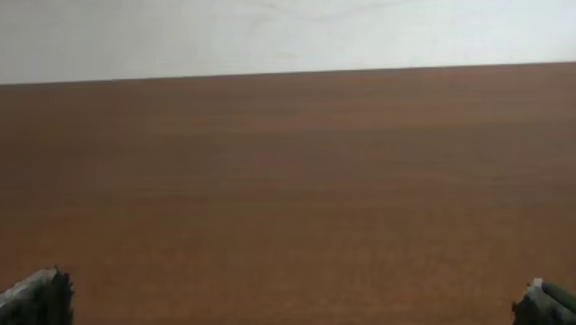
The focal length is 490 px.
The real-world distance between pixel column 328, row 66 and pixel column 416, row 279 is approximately 360 millimetres.
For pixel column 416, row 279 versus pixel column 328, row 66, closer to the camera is pixel column 416, row 279.
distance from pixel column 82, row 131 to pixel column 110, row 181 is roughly 116 millimetres
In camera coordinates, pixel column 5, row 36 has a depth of 621 millimetres.
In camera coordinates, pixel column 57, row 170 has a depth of 463 millimetres.
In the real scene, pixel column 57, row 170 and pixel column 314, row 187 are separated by 246 millimetres, point to point.
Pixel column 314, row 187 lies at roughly 412 millimetres from the camera.
